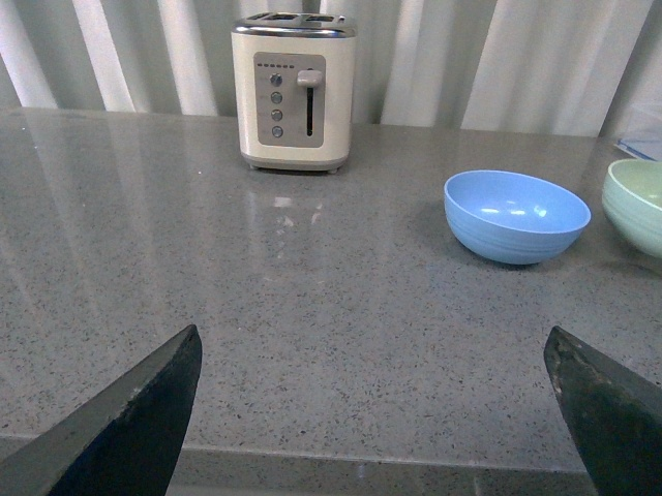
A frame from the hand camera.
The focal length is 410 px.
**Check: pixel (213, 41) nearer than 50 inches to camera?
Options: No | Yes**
Yes

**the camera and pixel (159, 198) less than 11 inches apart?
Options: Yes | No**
No

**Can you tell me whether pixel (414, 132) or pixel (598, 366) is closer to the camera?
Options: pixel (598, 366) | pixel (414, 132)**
pixel (598, 366)

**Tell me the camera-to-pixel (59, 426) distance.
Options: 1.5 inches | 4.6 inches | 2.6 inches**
2.6 inches

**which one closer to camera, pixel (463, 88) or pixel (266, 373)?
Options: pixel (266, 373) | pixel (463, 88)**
pixel (266, 373)

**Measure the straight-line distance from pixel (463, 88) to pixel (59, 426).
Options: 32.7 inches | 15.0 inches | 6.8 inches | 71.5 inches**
32.7 inches

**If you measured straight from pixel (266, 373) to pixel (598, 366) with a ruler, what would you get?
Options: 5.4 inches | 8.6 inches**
8.6 inches

